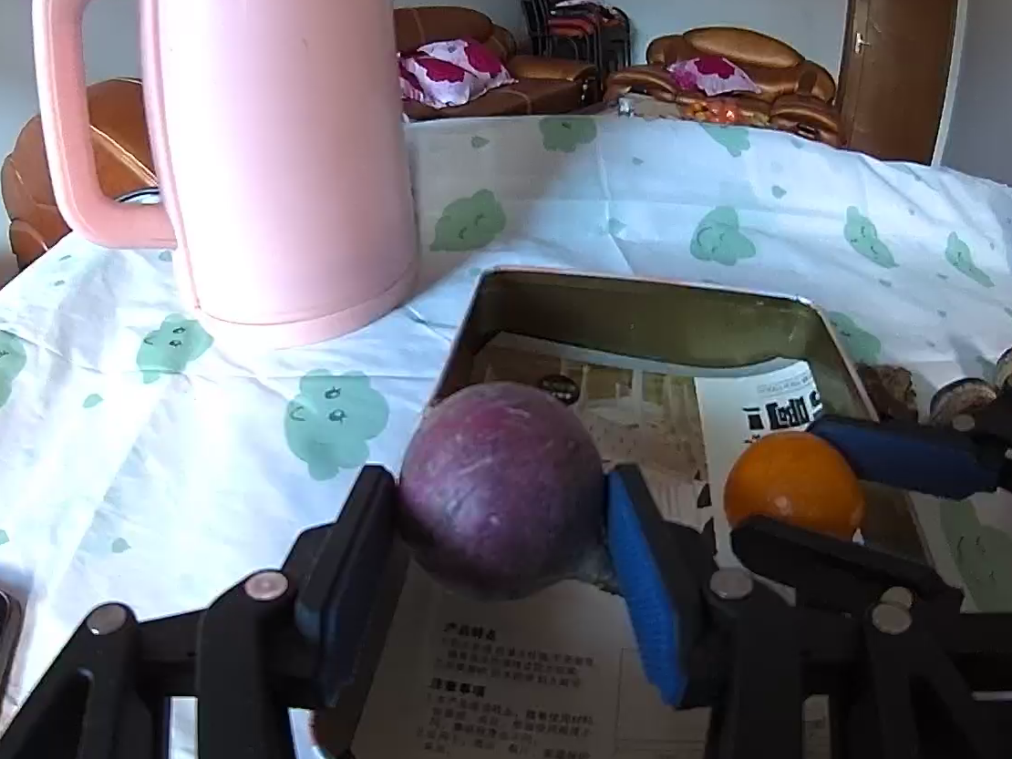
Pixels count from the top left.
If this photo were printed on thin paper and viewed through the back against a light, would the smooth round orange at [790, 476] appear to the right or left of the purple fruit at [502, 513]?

left

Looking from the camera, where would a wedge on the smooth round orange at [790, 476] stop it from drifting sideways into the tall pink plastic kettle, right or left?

left

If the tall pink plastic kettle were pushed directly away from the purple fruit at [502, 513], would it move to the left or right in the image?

left

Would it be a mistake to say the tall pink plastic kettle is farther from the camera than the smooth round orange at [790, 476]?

no

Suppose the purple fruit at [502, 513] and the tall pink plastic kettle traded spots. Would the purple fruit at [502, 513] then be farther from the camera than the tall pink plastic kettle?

yes

